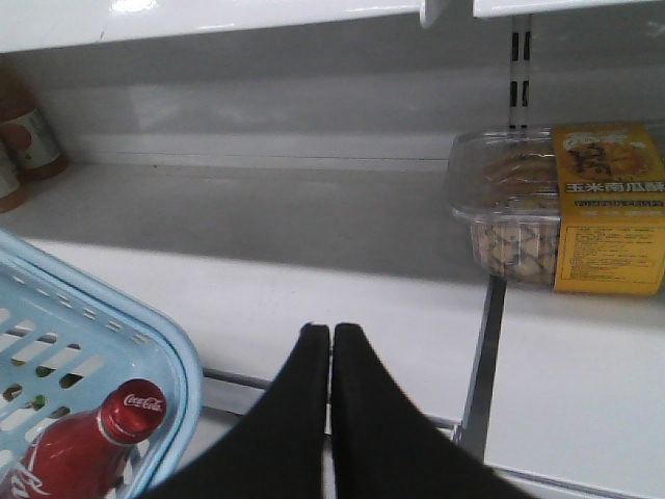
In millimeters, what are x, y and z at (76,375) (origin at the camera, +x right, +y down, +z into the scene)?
(-190, 106, 385)

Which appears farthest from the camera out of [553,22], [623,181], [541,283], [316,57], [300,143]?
[300,143]

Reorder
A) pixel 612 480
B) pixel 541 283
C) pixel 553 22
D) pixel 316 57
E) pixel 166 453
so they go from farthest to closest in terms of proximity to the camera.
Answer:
1. pixel 316 57
2. pixel 553 22
3. pixel 541 283
4. pixel 612 480
5. pixel 166 453

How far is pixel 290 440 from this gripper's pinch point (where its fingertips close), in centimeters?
5.0

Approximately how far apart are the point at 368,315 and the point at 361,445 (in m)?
0.388

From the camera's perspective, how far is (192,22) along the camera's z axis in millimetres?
232

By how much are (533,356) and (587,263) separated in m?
0.082

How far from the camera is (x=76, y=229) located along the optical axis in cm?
68.4

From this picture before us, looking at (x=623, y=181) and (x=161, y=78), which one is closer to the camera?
(x=623, y=181)

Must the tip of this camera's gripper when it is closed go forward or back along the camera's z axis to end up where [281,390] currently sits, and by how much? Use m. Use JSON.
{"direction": "back", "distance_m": 0.034}

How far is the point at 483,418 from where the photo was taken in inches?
14.05

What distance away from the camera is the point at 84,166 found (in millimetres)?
843

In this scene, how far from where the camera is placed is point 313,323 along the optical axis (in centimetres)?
45.5

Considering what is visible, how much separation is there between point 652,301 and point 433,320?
0.168 metres

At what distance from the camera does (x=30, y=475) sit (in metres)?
0.301

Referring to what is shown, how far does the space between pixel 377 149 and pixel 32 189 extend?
21.56 inches

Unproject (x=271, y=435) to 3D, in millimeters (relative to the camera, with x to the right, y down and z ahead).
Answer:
(-8, 28, 72)

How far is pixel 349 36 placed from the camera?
0.584m

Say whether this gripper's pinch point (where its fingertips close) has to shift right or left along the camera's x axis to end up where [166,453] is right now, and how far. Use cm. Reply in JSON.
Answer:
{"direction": "left", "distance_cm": 7.6}

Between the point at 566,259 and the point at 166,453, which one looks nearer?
the point at 166,453

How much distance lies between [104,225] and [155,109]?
0.191 metres

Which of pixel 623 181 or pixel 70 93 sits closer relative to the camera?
pixel 623 181

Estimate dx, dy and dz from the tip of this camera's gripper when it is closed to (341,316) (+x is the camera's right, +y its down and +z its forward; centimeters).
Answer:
(0.9, 4.4, 34.0)

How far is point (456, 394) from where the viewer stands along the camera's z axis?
37.3 centimetres

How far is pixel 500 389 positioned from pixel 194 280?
1.068 ft

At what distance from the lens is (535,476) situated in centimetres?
31.4

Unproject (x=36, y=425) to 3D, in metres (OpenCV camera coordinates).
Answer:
(-0.213, 0.138, 0.373)
